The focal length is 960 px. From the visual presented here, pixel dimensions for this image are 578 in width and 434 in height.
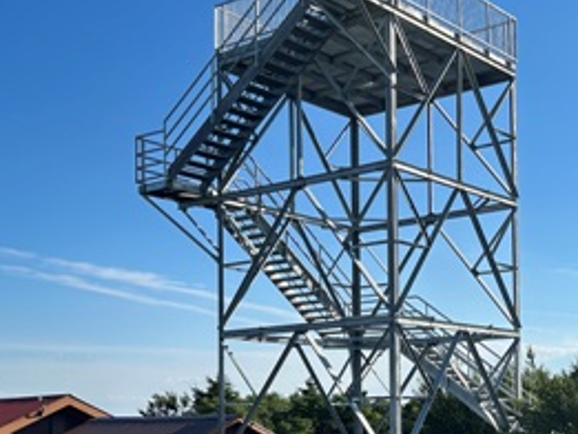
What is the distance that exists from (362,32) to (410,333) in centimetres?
619

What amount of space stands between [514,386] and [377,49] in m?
7.90

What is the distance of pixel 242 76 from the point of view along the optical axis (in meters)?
20.2

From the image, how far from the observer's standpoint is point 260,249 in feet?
67.8

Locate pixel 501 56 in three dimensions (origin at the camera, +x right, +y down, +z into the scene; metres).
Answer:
(4.77, -3.58, 21.68)

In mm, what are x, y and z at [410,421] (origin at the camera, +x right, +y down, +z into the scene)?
(3502, 5895, 27170)

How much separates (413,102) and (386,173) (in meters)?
4.90

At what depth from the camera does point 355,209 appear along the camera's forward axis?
22277 millimetres

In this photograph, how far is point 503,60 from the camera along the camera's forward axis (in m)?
21.7

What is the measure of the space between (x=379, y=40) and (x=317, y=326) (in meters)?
5.69

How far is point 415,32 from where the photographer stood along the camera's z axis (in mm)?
20195

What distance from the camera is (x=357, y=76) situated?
22101 mm

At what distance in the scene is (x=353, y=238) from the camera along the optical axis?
72.0ft

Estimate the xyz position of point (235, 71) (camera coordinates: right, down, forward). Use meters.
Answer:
(-1.09, -3.05, 21.26)

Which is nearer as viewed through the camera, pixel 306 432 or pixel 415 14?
pixel 415 14

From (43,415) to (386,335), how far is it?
12.3 metres

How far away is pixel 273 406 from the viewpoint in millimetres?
32780

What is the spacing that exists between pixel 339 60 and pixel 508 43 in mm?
3876

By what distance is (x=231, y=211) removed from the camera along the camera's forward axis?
21209 millimetres
